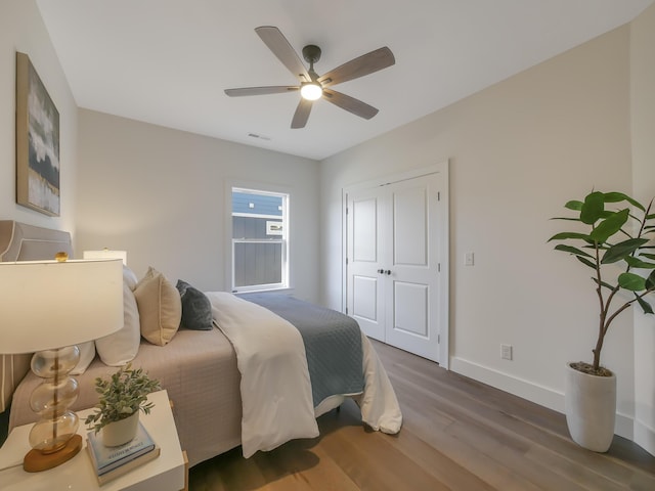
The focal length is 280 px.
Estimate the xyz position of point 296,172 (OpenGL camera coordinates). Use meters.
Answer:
(-0.48, 1.12, -4.32)

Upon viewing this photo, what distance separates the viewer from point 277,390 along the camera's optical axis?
155 cm

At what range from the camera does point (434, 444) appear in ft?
5.72

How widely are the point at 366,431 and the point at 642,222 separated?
2.09 meters

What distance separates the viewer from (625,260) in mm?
1577

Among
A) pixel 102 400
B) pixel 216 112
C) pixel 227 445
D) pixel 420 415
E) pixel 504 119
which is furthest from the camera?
pixel 216 112

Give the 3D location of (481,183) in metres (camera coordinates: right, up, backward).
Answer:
(1.39, 0.56, -2.56)

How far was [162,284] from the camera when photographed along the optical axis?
1621 millimetres

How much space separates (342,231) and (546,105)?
258 centimetres

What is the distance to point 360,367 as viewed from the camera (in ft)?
6.26

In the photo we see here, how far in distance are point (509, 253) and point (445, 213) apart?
686 mm

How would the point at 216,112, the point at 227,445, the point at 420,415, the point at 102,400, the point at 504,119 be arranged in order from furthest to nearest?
the point at 216,112
the point at 504,119
the point at 420,415
the point at 227,445
the point at 102,400

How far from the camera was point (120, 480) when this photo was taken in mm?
851

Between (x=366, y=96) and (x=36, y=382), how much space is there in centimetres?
288

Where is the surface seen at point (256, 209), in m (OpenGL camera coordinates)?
(-1.03, 0.53, -4.12)

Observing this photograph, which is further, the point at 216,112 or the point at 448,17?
the point at 216,112

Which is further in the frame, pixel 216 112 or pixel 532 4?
pixel 216 112

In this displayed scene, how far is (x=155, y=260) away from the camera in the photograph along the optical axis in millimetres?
3232

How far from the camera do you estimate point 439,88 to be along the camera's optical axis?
2.50 metres

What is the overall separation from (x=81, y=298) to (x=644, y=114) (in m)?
2.92

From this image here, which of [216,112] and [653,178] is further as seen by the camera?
[216,112]

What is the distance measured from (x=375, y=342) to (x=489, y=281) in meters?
1.66

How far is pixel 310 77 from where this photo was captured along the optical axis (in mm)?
1882
